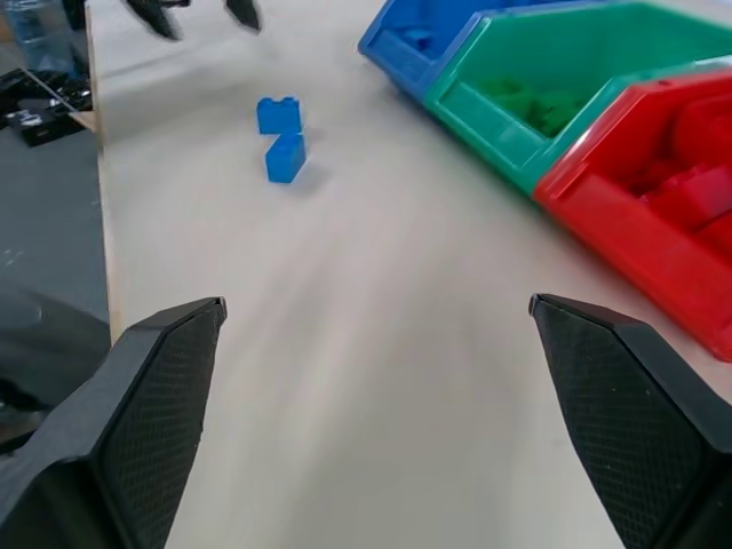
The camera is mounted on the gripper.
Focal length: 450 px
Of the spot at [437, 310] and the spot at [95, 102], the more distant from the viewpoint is the spot at [95, 102].
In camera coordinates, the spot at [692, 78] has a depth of 0.22 m.
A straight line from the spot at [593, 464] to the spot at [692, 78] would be 0.23 m long.
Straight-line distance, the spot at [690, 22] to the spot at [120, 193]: 0.39 m.
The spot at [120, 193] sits 0.29 m from the camera.
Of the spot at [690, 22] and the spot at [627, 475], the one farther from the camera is the spot at [690, 22].
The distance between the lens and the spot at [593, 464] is 0.08 m.
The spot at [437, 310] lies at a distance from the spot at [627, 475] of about 0.15 m.
